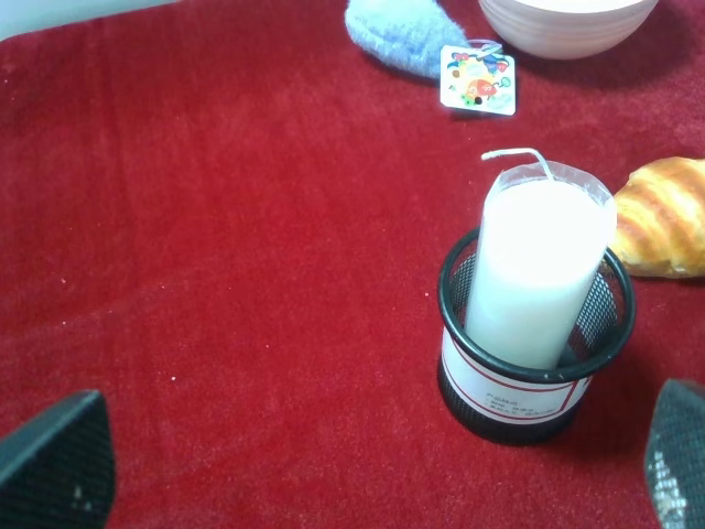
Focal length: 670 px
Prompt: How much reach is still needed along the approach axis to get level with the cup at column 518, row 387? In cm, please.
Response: About 15.3 centimetres, forward only.

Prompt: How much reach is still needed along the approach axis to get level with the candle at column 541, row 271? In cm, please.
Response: About 13.4 centimetres, forward only.

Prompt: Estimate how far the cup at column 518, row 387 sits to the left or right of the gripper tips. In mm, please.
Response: Should be 69 millimetres to the right.

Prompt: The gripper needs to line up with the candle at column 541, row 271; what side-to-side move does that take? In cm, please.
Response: 6.8 centimetres to the right, approximately.

